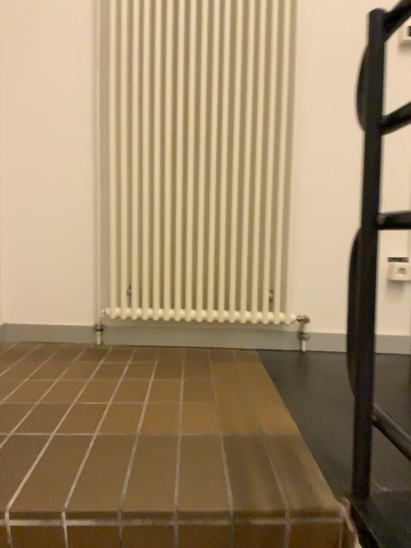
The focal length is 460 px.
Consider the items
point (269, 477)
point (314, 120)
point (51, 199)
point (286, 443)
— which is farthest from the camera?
point (51, 199)

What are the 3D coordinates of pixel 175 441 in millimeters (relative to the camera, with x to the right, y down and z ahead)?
(-70, 415, 1103)

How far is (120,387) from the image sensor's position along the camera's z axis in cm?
147

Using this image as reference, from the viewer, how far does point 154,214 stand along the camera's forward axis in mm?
1915

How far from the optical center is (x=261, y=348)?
1926mm

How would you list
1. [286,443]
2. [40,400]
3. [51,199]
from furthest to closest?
[51,199] > [40,400] > [286,443]

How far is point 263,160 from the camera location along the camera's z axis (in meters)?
1.85

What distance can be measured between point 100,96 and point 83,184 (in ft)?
1.23

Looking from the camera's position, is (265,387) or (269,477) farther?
(265,387)

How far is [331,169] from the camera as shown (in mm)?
1884

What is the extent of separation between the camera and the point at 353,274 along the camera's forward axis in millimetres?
1020

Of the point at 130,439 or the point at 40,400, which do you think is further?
the point at 40,400

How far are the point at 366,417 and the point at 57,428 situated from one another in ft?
2.44

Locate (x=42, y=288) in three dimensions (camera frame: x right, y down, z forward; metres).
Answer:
(-0.72, 0.09, 2.06)

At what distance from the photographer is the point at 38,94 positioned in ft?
6.51

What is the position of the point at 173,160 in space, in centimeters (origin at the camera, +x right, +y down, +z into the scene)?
(-13, -44, 190)

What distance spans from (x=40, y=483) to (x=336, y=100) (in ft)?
5.53

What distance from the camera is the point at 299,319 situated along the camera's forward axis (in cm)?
188

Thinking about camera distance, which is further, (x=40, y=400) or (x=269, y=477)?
(x=40, y=400)

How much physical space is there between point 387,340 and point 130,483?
4.26ft

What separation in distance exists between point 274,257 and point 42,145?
1.11m

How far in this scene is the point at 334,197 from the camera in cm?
190

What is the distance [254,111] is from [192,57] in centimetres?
34
